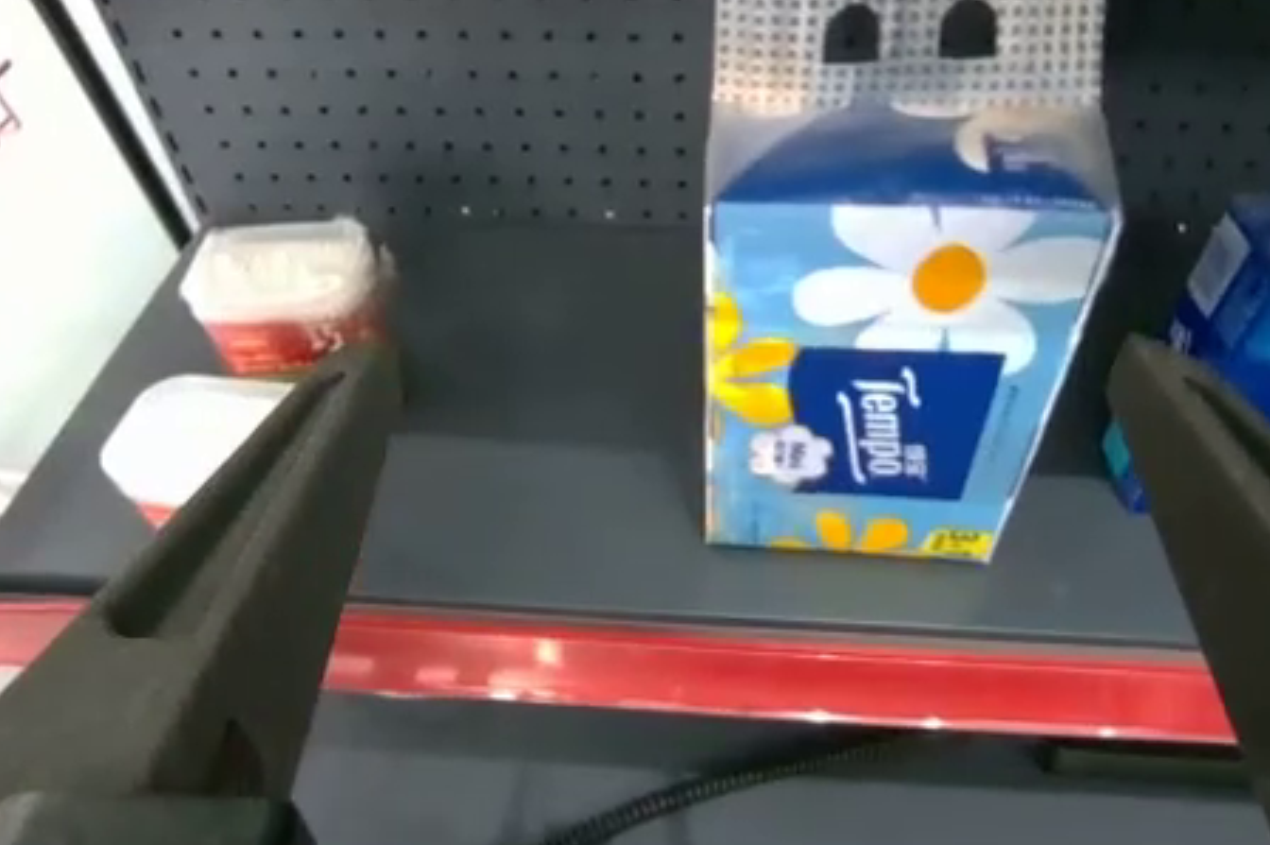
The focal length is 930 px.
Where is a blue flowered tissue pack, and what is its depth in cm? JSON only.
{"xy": [917, 205], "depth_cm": 30.1}
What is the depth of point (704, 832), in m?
0.740
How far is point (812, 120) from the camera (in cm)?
32.2
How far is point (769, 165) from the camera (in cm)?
31.0
